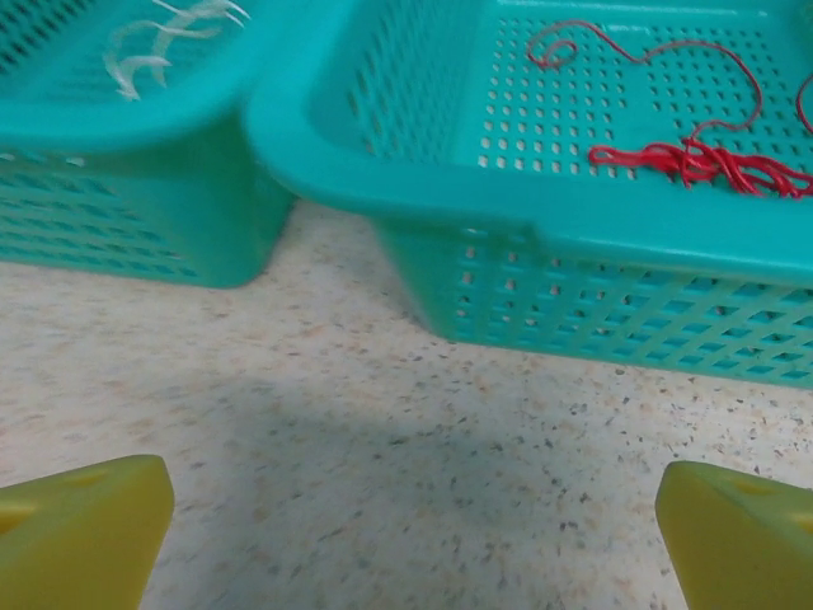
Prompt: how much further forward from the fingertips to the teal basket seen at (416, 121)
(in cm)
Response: 13.2

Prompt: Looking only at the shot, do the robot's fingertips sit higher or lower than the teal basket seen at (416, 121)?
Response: lower

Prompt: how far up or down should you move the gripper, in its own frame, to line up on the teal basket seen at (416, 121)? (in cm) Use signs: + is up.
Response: 4.9

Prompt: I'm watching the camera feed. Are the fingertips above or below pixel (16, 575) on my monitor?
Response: above

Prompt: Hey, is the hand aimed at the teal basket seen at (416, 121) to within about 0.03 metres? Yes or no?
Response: no

